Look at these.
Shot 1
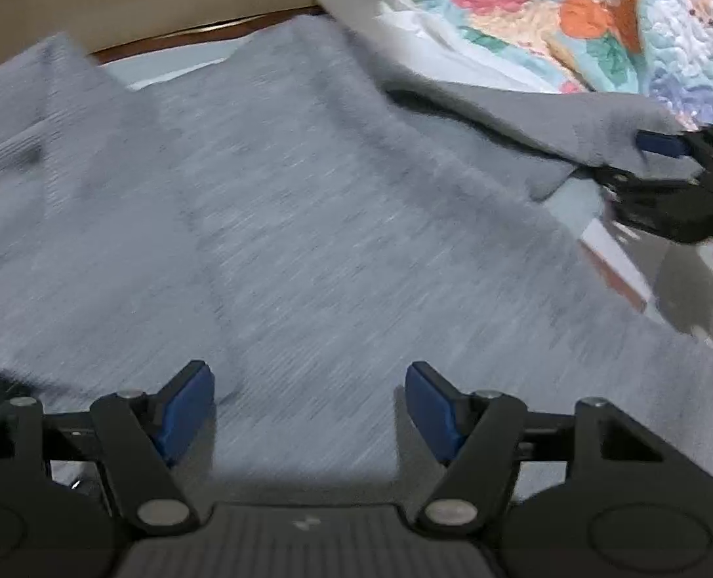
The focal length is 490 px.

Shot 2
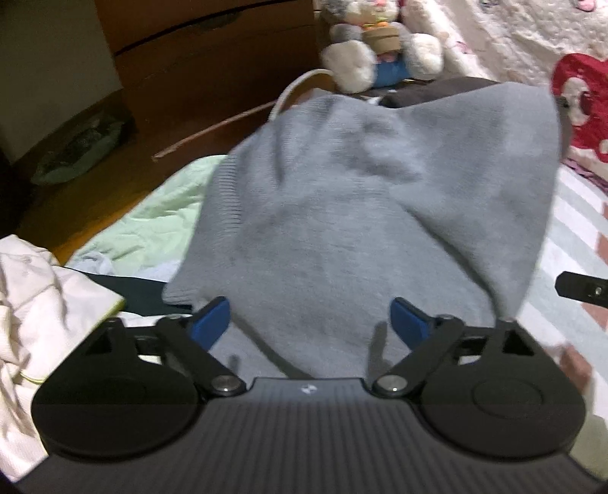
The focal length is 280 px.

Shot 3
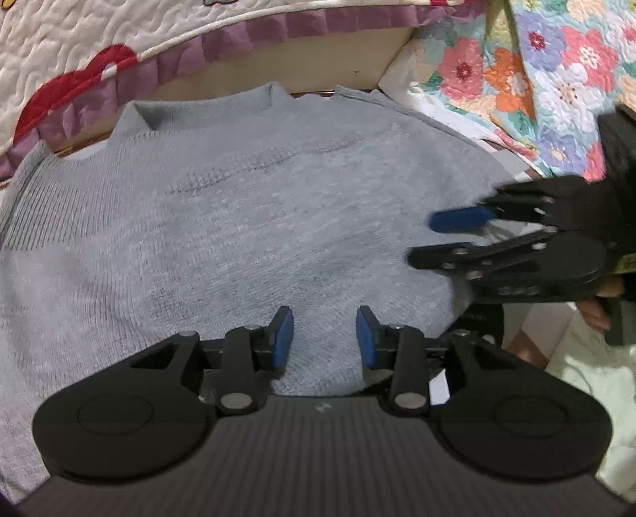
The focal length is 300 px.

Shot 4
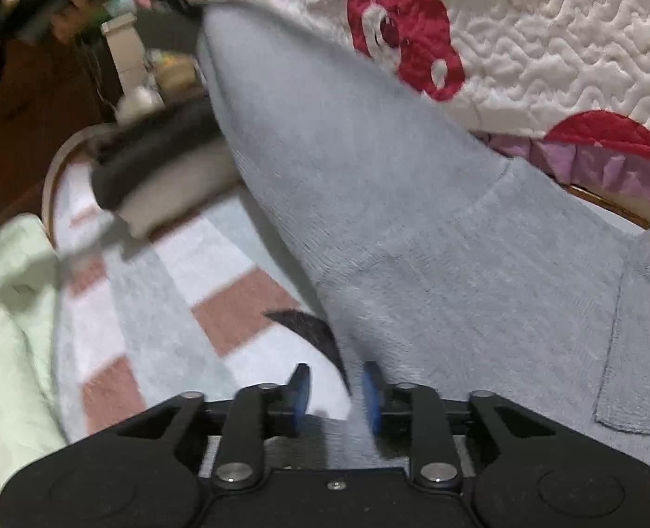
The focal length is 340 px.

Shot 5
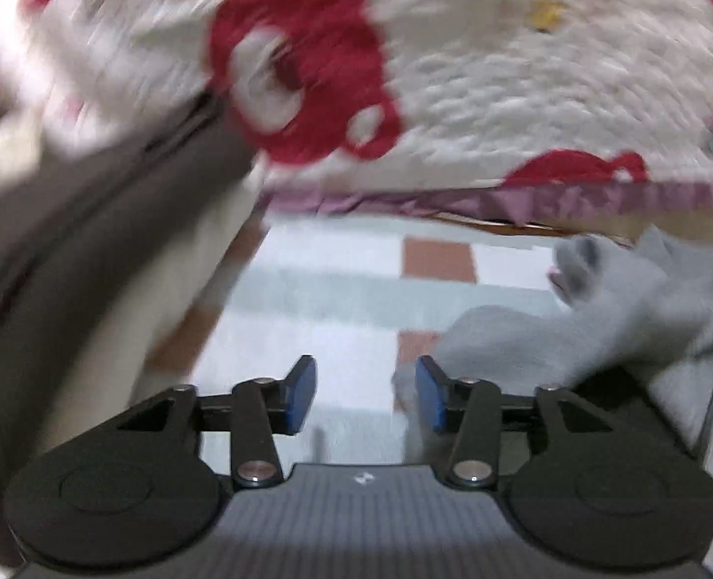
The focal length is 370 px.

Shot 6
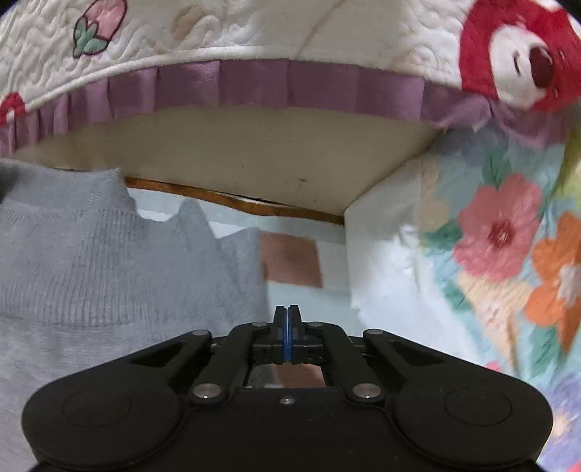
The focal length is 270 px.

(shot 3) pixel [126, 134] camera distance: 9 inches
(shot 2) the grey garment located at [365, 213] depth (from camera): 8 inches
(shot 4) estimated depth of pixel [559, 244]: 9 inches
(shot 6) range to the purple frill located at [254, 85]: 8 inches
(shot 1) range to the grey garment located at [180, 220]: 8 inches
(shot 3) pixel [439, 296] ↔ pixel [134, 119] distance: 12 inches
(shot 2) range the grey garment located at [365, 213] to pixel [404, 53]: 21 inches
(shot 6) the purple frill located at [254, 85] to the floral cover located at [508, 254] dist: 15 inches
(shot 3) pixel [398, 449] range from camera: 2 inches
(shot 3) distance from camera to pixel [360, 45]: 17 inches
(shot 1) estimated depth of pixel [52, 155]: 8 inches
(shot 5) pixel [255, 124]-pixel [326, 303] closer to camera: pixel [326, 303]
